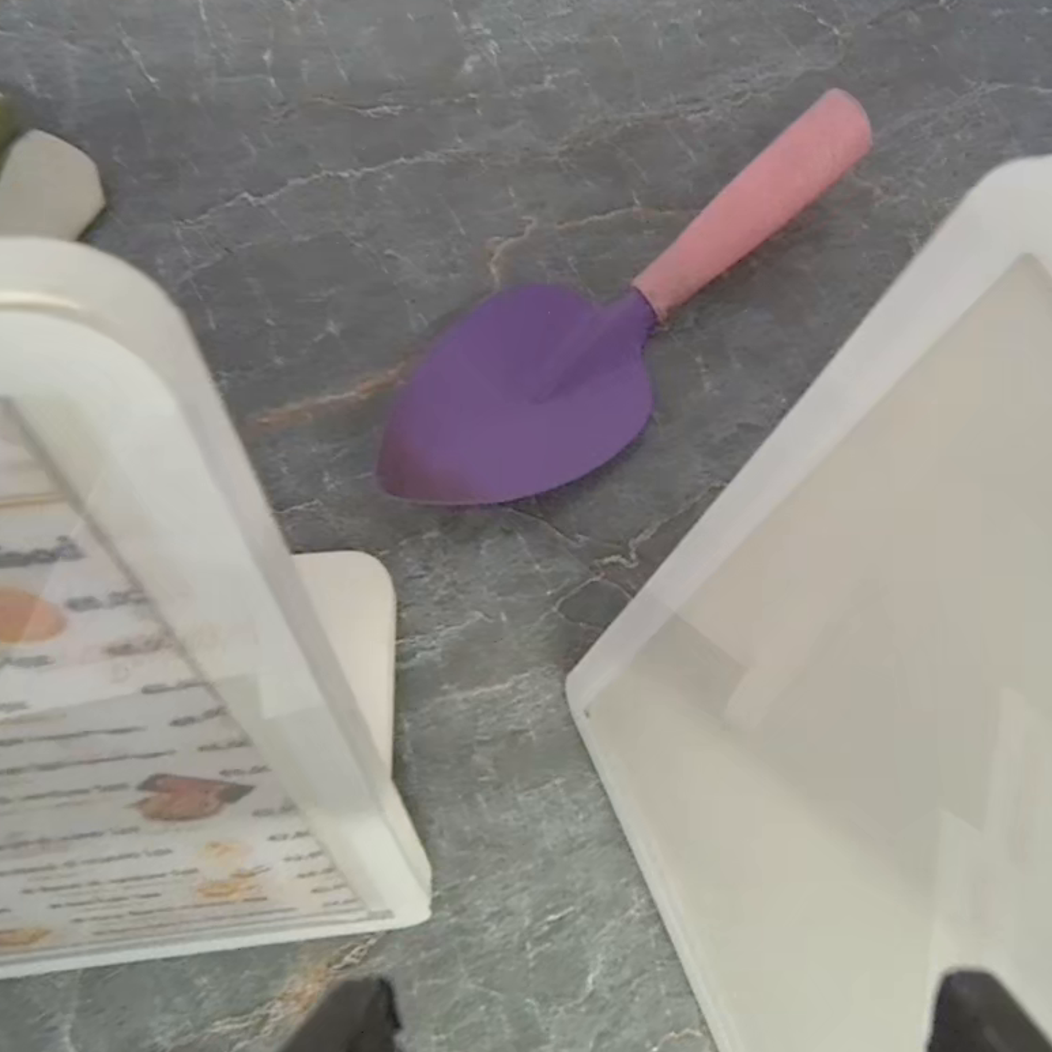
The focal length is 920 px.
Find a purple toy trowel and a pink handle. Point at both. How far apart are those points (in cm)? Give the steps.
Purple toy trowel: at (519, 407), depth ≈ 32.0 cm
Pink handle: at (818, 146), depth ≈ 33.6 cm
Difference across the image ≈ 14.1 cm
Depth difference = 33.6 − 32.0 = 1.6 cm
Straight-line distance = √(difference across the image² + depth difference²) = √(14.1² + 1.6²) = 14.2 cm
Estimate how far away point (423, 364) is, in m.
0.321
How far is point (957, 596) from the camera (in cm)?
14.0
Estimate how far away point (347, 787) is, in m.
0.186
